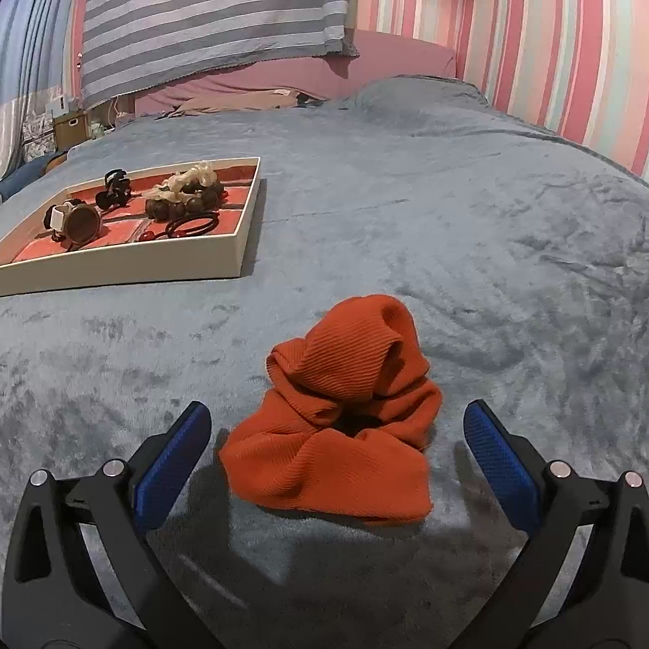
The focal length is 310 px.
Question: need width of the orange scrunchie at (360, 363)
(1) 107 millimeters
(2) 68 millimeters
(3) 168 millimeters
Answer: 2

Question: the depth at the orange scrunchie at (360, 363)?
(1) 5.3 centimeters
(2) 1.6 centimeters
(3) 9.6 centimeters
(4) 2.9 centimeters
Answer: 3

